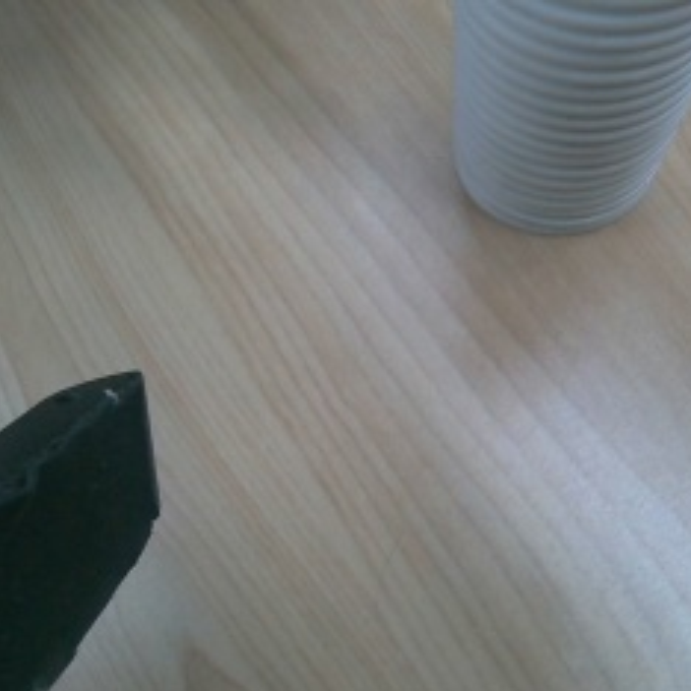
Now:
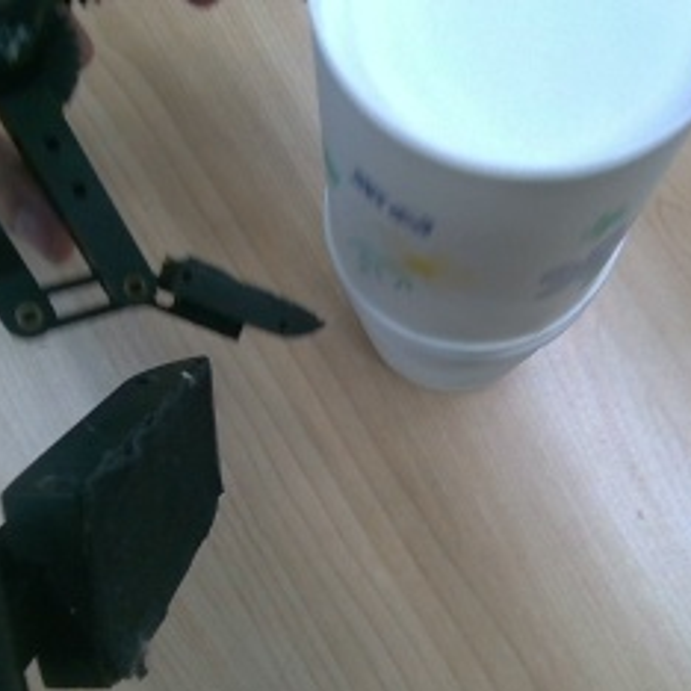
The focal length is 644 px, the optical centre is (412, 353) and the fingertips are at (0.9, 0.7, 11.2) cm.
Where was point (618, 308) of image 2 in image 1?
out of view
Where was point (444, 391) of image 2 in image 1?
[556, 234]
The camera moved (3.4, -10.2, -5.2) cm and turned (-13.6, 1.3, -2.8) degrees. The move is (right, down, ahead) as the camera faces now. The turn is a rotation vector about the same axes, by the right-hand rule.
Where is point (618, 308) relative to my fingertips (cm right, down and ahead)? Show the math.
Same point in image 1: out of view, so can't triangulate
Estimated depth ≈ 25.9 cm
Right of the camera = (x - centre x) · depth / focal length = (618 - 412) · 25.9 / 644 = 8.3 cm
Down from the camera = (y - centre y) · depth / focal length = (308 - 353) · 25.9 / 644 = -1.8 cm
Offset = (right, down, depth) - fingertips = (8.3, -1.8, 25.9) - (0.9, 0.7, 11.2) = (7.4, -2.5, 14.7) cm
Between the fingers? no
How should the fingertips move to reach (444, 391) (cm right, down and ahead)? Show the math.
Same point in image 1: (556, 234)
Lens distortion: small
With the camera's turn undone = (556, 234) rotated by (13.6, -1.3, 2.8) degrees = (561, 74)
Disparity in y = 74 - 391 = -317 px
Pixels from centre = 74 - 353 = -279 px
Depth = (focal length · move down - pixels from centre · move ahead) / disparity = (644 · (-10.2) - (-279) · (-5.2)) / (-317) = (-6568.8 - 1450.8) / (-317) = -8019.6 / (-317) = 25.3 cm
Right of the camera = (x - centre x) · depth / focal length = (444 - 412) · 25.3 / 644 = 1.3 cm
Down from the camera = (y - centre y) · depth / focal length = (391 - 353) · 25.3 / 644 = 1.5 cm
Offset = (right, down, depth) - fingertips = (1.3, 1.5, 25.3) - (0.9, 0.7, 11.2) = (0.4, 0.8, 14.1) cm
Between the fingers? no
